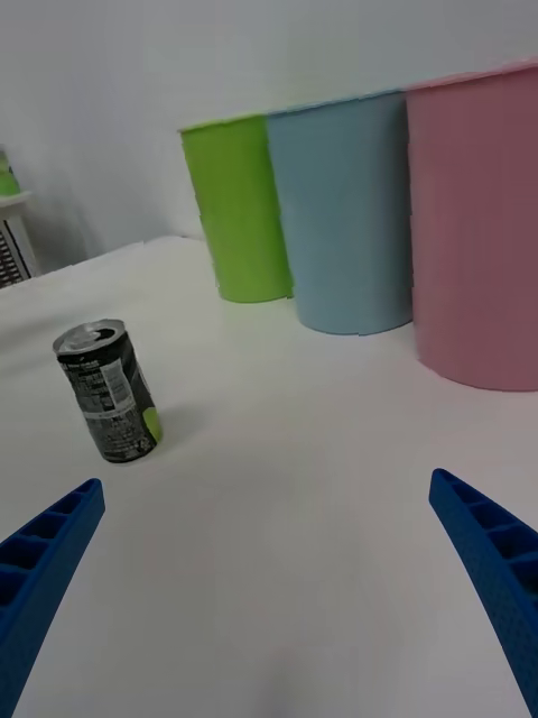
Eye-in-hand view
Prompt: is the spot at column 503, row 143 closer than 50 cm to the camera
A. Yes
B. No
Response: A

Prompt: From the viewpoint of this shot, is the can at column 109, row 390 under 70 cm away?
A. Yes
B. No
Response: A

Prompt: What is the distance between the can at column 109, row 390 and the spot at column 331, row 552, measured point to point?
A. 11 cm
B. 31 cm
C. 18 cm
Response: C

